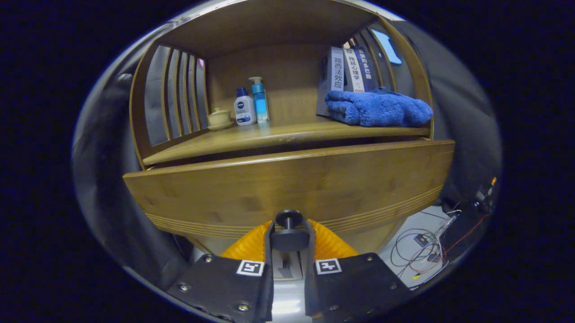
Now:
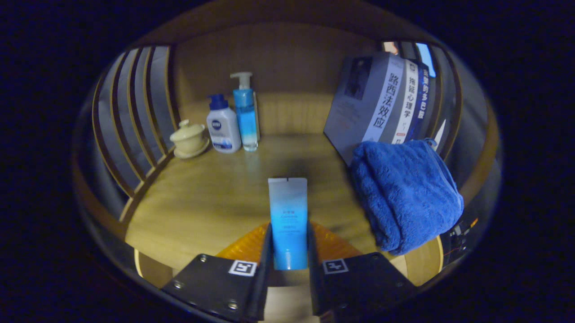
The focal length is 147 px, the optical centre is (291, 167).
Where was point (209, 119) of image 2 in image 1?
[236, 102]
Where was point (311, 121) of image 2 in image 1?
[306, 108]
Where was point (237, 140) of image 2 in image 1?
[254, 115]
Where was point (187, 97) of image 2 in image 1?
[218, 96]
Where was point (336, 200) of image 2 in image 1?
[318, 121]
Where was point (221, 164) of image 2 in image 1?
[241, 130]
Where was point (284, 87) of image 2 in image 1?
[282, 86]
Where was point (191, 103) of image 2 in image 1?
[221, 100]
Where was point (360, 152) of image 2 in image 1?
[327, 96]
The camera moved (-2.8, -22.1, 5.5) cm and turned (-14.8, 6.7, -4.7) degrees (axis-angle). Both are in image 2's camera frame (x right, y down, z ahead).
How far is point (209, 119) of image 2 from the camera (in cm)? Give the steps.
Match in image 1: (236, 102)
Lens distortion: too large to triangulate
Depth ≈ 23.0 cm
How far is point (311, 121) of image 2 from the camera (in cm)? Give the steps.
Match in image 1: (306, 108)
Lens distortion: too large to triangulate
Depth ≈ 34.6 cm
